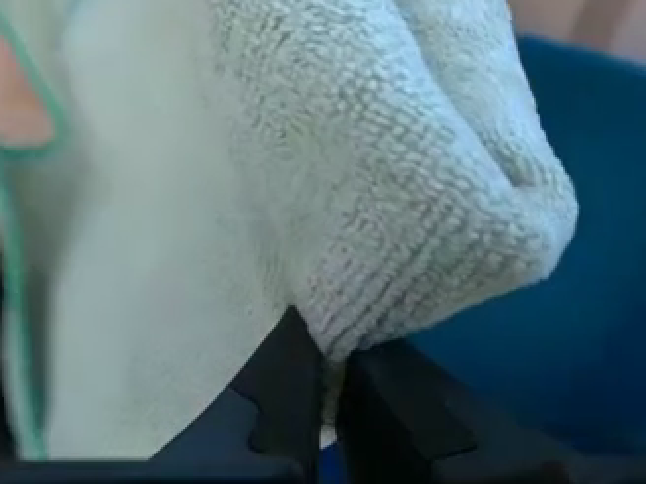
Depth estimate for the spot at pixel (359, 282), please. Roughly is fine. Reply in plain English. Maybe 9 centimetres.
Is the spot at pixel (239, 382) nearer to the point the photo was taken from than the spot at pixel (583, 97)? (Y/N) Y
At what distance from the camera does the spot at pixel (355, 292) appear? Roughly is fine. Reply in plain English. About 9 centimetres from the camera.
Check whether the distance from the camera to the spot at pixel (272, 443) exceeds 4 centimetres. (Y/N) Y
